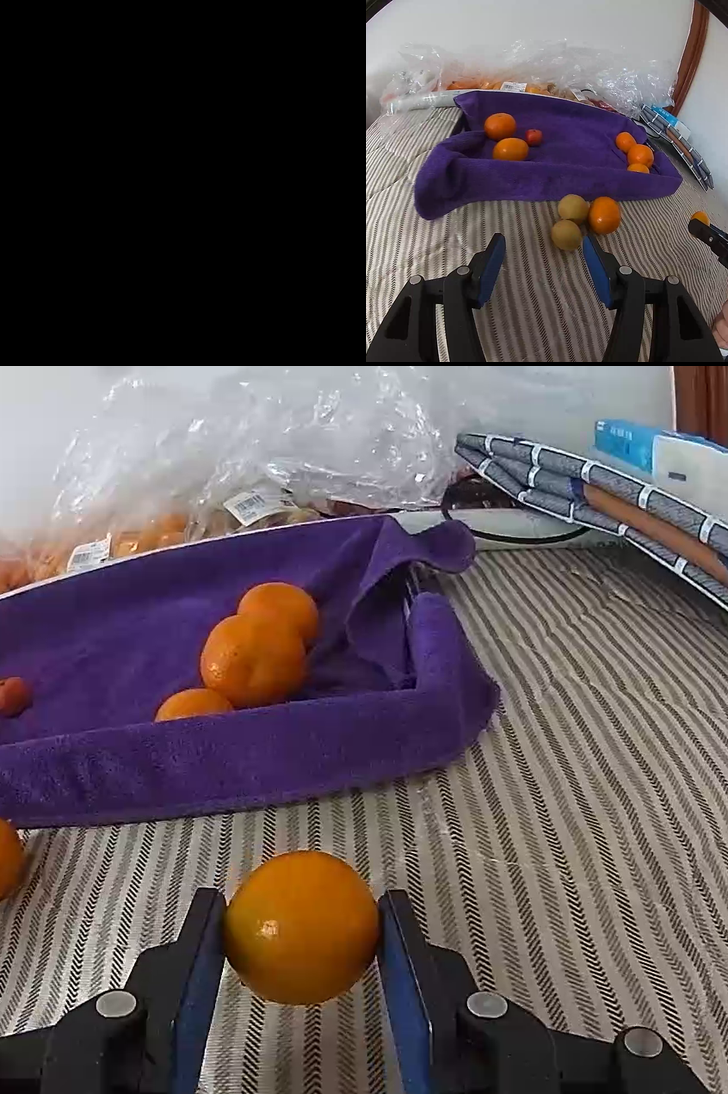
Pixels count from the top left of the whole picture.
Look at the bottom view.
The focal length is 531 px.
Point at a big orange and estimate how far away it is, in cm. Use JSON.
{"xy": [302, 929], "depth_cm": 10.1}
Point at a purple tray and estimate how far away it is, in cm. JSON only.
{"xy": [154, 770], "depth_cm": 18.5}
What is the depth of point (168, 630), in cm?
30.5
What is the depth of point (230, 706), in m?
0.201
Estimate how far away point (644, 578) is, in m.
0.281
